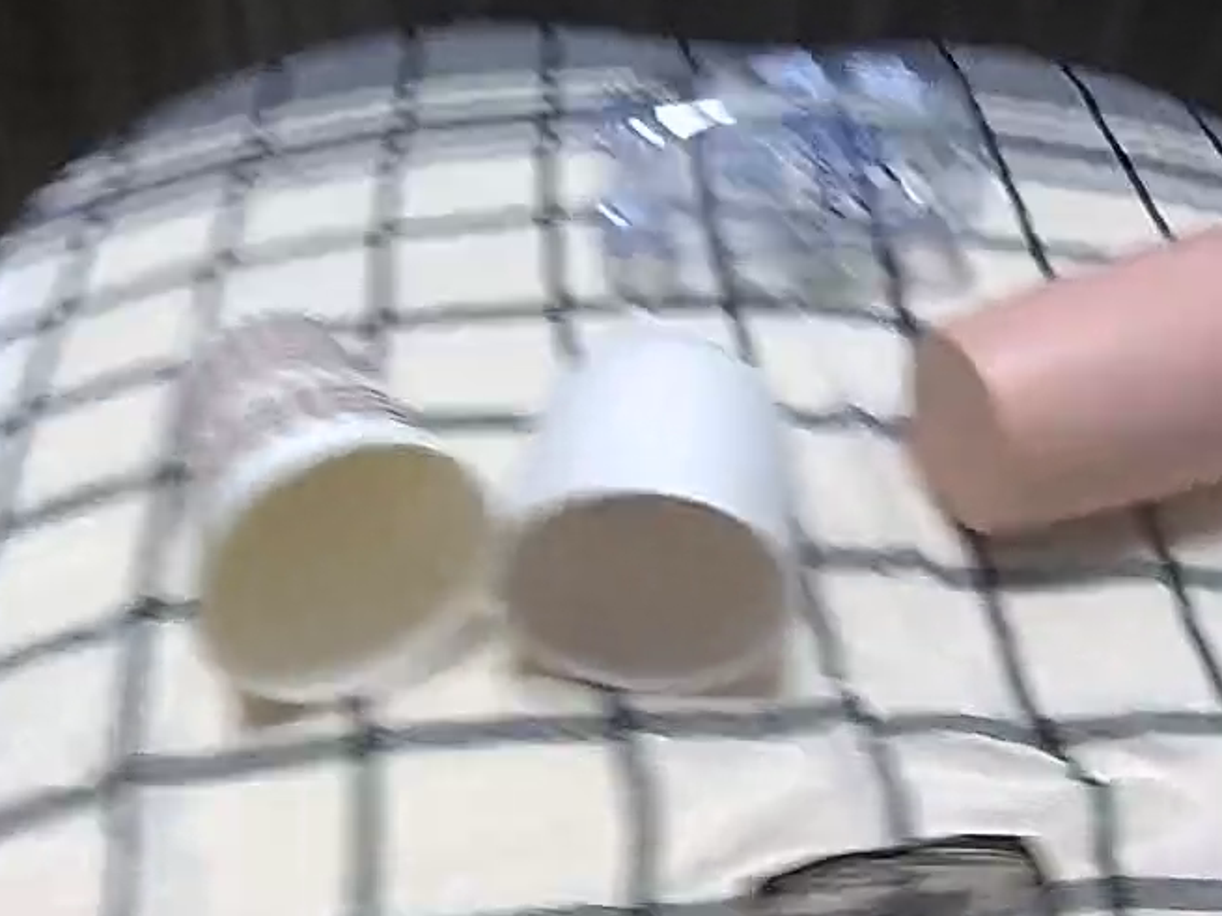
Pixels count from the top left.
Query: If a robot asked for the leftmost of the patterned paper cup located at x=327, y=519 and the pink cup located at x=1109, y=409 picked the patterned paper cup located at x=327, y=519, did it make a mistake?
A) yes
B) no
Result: B) no
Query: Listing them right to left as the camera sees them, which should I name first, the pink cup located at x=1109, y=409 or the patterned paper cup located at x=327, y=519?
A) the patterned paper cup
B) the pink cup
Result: B) the pink cup
